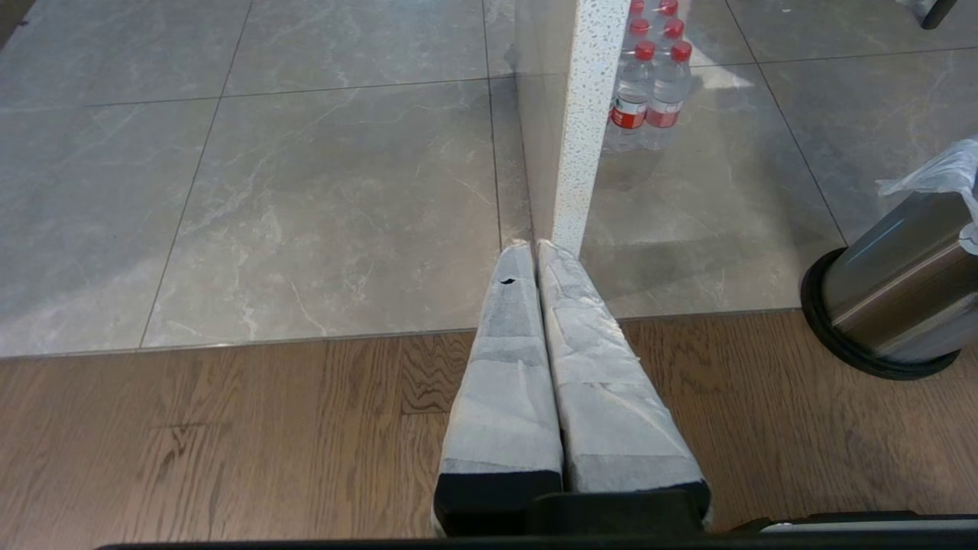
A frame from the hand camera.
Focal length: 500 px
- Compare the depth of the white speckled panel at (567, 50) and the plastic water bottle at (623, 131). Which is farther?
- the plastic water bottle
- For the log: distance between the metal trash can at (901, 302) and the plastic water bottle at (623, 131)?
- 523 millimetres
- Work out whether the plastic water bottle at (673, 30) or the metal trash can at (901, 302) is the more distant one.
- the plastic water bottle
